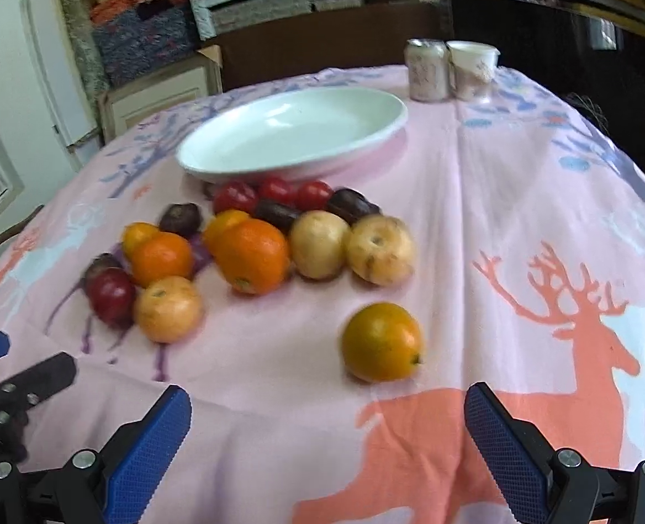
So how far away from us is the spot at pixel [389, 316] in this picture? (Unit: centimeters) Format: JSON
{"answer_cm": 14.4}

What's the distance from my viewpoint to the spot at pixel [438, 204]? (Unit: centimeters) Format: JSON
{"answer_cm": 24.9}

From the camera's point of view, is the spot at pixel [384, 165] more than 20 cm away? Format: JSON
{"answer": true}

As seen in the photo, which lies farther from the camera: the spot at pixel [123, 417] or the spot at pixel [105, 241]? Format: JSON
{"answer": "spot at pixel [105, 241]"}

